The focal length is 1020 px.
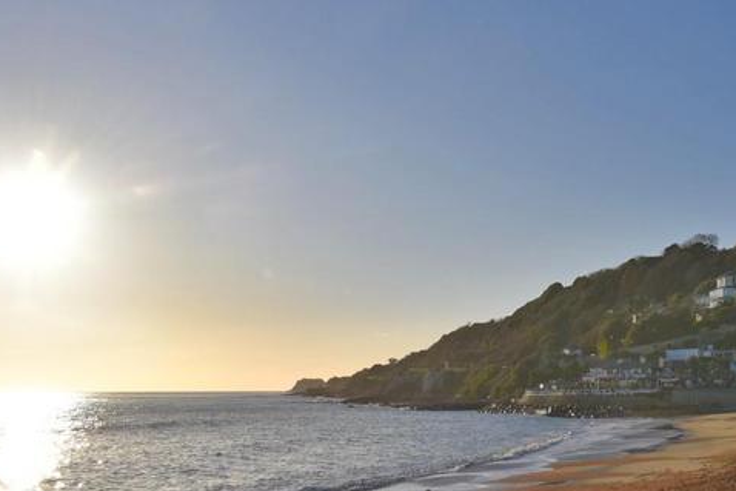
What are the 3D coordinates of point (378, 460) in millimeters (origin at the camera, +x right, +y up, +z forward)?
(609, -12398, 58013)

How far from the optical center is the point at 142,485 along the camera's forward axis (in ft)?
154

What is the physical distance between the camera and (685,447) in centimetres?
5470

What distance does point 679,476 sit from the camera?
35332 mm

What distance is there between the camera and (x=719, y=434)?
63.4 metres

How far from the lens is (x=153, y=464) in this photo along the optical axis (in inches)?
2342

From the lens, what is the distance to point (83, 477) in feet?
173

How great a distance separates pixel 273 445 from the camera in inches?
2894

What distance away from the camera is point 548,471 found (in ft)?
146

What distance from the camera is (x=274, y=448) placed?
230ft
